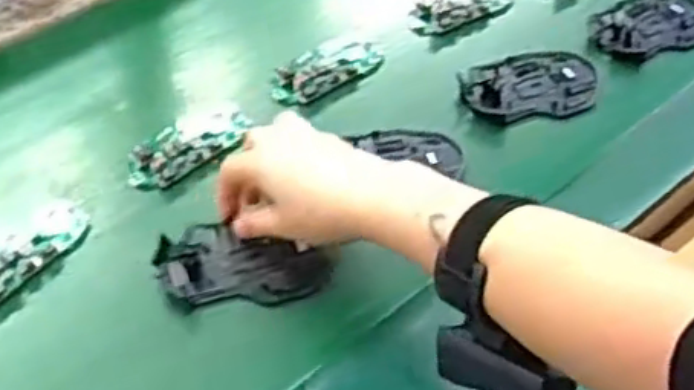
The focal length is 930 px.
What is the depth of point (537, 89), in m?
0.728
